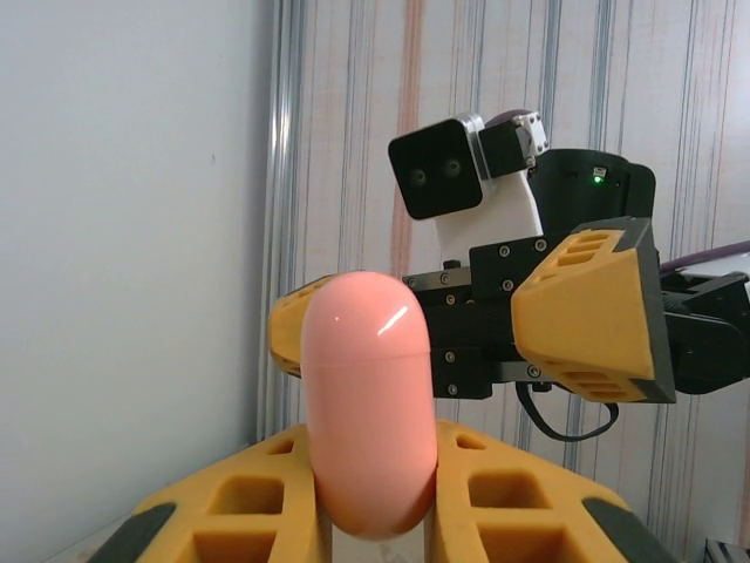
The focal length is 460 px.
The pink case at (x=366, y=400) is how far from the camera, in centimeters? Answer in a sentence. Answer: The pink case at (x=366, y=400) has a depth from the camera of 6.5 centimeters.
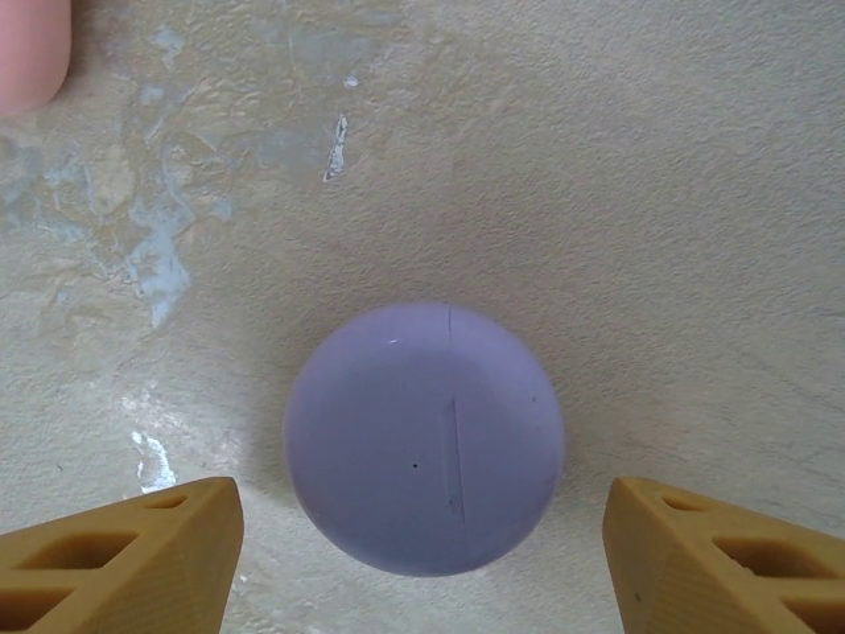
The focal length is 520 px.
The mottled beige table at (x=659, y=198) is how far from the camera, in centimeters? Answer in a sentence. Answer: The mottled beige table at (x=659, y=198) has a depth from the camera of 9.4 centimeters.
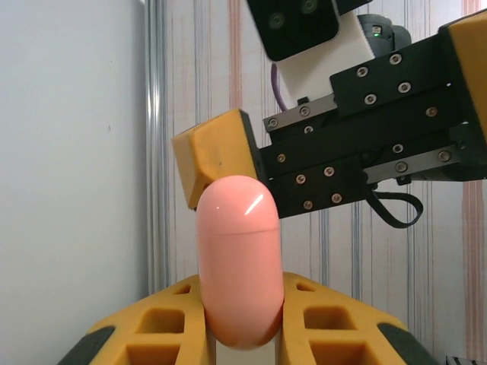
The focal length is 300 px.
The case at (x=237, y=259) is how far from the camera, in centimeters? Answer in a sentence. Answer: The case at (x=237, y=259) has a depth from the camera of 6.9 centimeters.
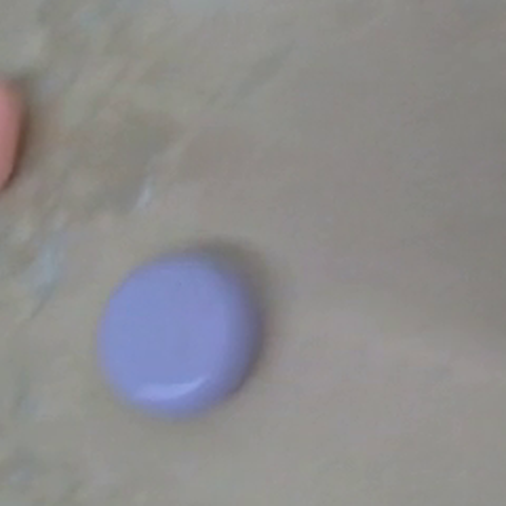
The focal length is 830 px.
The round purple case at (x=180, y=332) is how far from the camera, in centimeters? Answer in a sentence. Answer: The round purple case at (x=180, y=332) has a depth from the camera of 24.8 centimeters.
